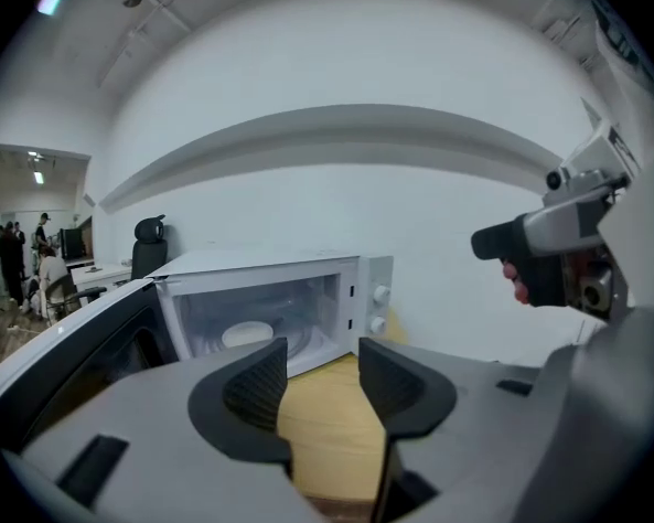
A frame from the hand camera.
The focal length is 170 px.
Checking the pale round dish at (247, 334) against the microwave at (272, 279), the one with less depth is the microwave.
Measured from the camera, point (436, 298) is 64.4 centimeters away.
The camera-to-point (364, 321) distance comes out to 34.6 centimeters.
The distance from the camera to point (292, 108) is 47.2 centimeters.
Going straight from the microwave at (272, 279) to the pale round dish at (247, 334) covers 16.0 centimeters.
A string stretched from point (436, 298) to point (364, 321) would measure 49.5 centimeters.
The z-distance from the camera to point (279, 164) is 68.1 centimeters.
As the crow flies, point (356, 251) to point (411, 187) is 35.0 centimeters.
